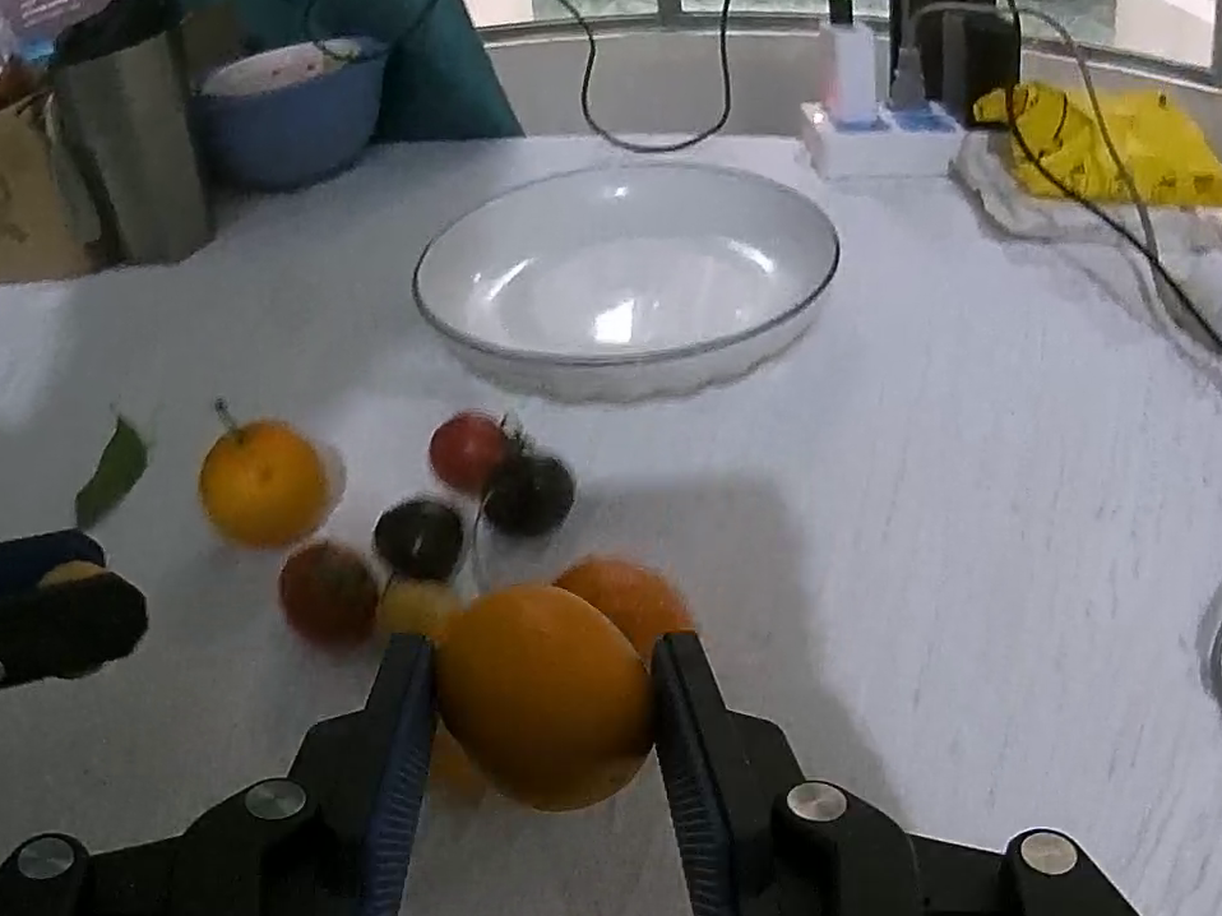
Prompt: To reach the yellowish fruit at (541, 685), which vertical direction in the picture must the yellow bag at (1158, 139) travel?
Response: down

Prompt: The yellow bag at (1158, 139) is the goal; which way does the yellowish fruit at (541, 685) move relative to the camera: farther or closer?
Response: farther

Prompt: In the image, is the blue bowl at (279, 121) down or up with respect to the yellowish fruit at (541, 685)?
Response: up

Prompt: Keeping the yellowish fruit at (541, 685) where it is, which way must the blue bowl at (279, 121) be moved to reach it, right or left?
Response: right

Prompt: Is the width of the yellowish fruit at (541, 685) small enough for fingers that open to 0.48 in?
Response: nope

Prompt: In terms of the image's left and right, which way does the yellowish fruit at (541, 685) go to reach the yellow bag at (1158, 139)?
Response: right

